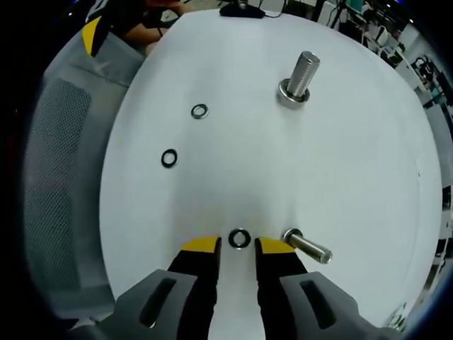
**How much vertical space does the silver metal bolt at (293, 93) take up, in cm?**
Approx. 6.6 cm

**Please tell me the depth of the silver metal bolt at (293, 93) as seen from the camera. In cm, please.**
Approx. 12.9 cm

